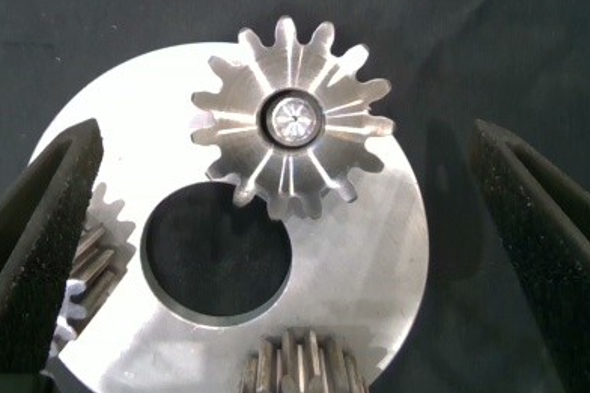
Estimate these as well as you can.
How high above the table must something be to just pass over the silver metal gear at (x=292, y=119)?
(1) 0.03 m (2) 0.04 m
(2)
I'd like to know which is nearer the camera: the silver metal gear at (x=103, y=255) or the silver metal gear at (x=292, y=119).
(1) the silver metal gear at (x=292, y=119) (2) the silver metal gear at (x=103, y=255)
(1)
